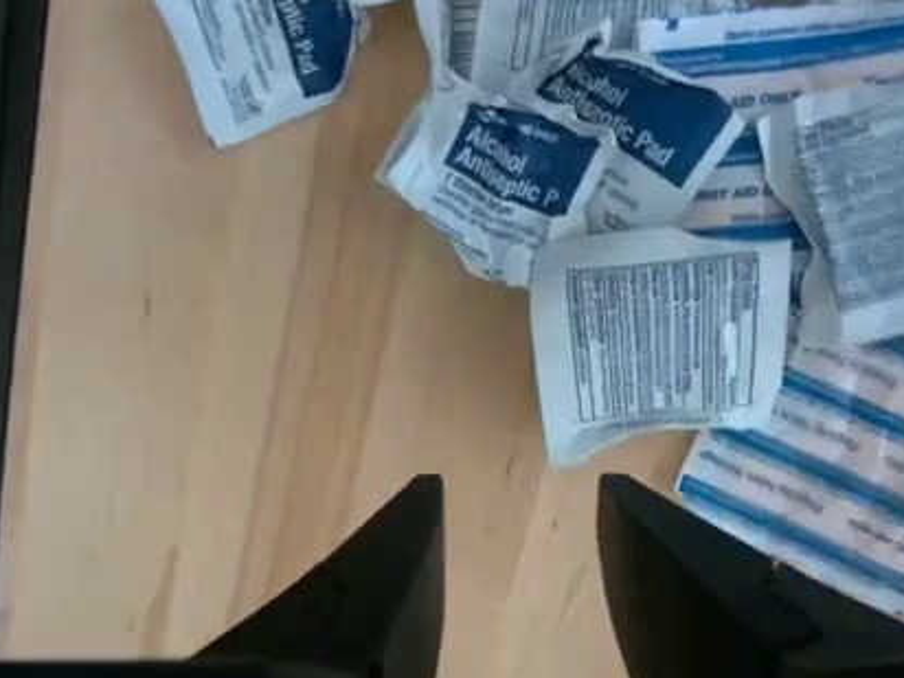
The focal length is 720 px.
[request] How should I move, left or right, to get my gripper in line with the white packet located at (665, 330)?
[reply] Right
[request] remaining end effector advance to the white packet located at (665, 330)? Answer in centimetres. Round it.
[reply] 5 cm
